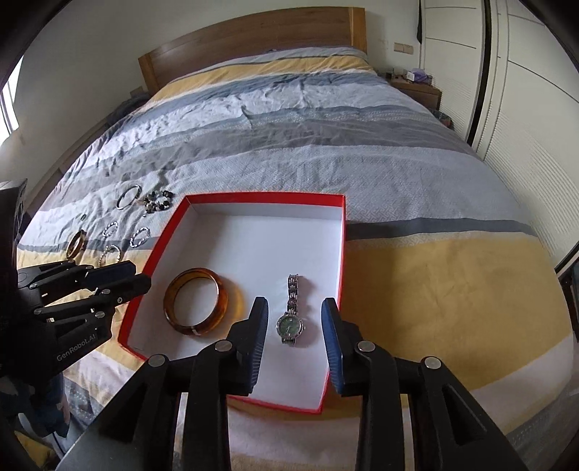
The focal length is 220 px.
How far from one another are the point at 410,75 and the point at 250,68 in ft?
3.788

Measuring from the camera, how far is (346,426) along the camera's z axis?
12.9cm

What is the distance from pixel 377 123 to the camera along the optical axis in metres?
0.420

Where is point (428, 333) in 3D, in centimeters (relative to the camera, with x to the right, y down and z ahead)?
(12.1, 7.7, 16.5)

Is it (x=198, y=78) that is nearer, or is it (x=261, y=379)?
(x=261, y=379)

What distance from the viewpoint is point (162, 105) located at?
0.965 meters

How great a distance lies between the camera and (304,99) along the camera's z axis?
1.885 ft

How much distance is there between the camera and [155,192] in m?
0.353

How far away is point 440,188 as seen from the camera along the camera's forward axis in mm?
269

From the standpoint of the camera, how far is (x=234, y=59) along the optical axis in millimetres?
1058

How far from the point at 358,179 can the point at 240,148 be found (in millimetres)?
237

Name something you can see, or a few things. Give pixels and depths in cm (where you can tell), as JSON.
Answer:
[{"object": "amber bangle", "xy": [195, 306]}, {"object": "wooden headboard", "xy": [253, 40]}, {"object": "silver watch", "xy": [291, 312], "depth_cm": 19.9}]

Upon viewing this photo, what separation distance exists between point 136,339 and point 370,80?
3.667 feet

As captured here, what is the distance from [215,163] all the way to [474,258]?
426mm

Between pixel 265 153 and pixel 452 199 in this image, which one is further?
pixel 265 153

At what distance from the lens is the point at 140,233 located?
295mm

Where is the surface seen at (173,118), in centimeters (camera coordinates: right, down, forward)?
(-48.9, -51.8, 69.2)

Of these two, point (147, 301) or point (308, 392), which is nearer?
point (308, 392)
